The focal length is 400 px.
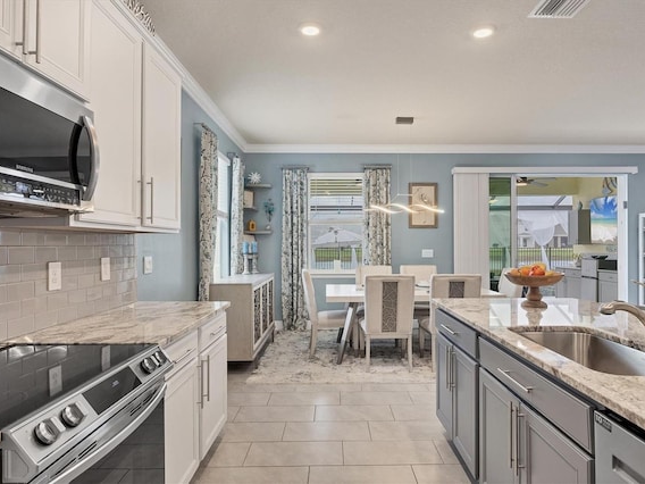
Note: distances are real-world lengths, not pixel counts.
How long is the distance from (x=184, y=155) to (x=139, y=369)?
2533mm

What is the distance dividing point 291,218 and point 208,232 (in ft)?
6.80

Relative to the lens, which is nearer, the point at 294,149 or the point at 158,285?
the point at 158,285

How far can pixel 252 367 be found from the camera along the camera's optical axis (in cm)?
412

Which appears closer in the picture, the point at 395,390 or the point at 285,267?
the point at 395,390

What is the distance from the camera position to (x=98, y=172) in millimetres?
1561

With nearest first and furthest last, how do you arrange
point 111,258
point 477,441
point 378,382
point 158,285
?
point 477,441, point 111,258, point 158,285, point 378,382

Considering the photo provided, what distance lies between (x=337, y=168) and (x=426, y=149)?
1.33 m

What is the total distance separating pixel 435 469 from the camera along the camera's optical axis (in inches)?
88.5

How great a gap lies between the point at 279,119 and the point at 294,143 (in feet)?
3.73

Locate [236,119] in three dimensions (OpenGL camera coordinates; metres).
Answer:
(-0.99, 1.41, -4.72)

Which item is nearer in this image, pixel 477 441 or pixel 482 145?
pixel 477 441

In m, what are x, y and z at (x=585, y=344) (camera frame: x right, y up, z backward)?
(1.19, -0.46, -1.78)

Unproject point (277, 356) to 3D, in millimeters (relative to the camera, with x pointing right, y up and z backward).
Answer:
(-494, -1269, -4521)

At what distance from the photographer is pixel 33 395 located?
1077 mm

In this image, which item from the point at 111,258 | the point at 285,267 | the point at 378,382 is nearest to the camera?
the point at 111,258

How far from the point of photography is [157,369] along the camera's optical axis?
1515 millimetres

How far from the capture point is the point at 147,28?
7.12 feet

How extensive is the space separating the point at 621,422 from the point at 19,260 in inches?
84.9

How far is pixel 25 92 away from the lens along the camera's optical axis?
1.32m

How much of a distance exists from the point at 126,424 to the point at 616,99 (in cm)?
484

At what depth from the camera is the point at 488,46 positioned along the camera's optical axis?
9.46 feet

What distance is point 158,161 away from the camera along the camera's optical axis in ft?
7.49
